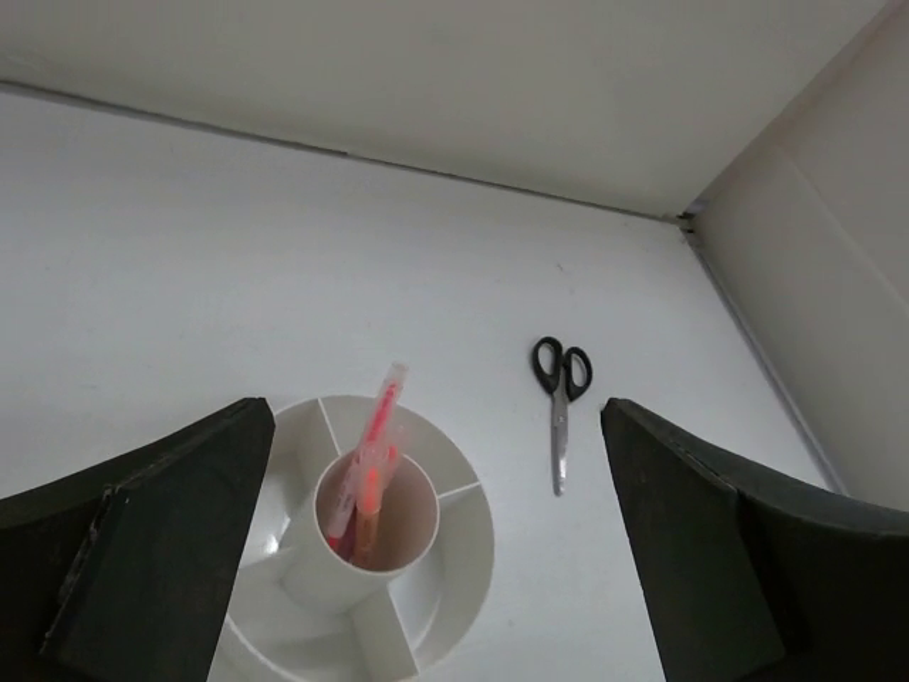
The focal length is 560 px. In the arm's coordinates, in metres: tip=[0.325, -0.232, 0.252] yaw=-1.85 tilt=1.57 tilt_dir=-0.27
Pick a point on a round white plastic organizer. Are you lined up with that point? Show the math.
Round white plastic organizer: at (402, 628)
Going straight down, the gripper lands at: (318, 564)
Offset right in the image ≈ 0.044 m
Offset up in the image ≈ -0.022 m
Image right, in the arm's axes = (cos(yaw), sin(yaw)) = (cos(-1.85), sin(-1.85)) = (-0.276, -0.961)
Image up, in the arm's axes = (-sin(yaw), cos(yaw)) = (0.961, -0.276)
Move = offset right * image right + offset up * image up = 0.044 * (-0.276, -0.961) + (-0.022) * (0.961, -0.276) = (-0.033, -0.036) m
Goal = tip + move = (0.325, -0.232) + (-0.033, -0.036) = (0.292, -0.268) m
Distance to move = sqrt((-0.033)^2 + (-0.036)^2) = 0.049 m
Lined up (within 0.02 m)? 0.049 >= 0.02, so no
